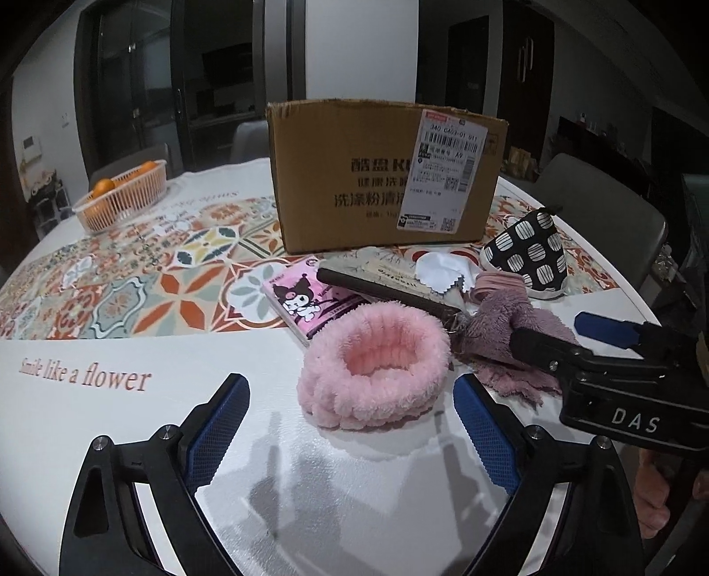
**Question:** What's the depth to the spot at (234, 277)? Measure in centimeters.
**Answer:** 24.7 cm.

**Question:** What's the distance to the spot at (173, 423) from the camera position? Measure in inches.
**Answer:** 5.5 in.

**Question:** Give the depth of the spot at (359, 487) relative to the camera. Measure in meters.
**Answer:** 0.120 m.

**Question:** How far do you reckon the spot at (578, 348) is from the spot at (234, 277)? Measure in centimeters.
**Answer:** 26.8 cm.

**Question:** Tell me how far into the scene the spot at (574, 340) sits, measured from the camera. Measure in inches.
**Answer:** 5.7 in.

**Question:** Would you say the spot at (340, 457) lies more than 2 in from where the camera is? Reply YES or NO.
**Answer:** YES.

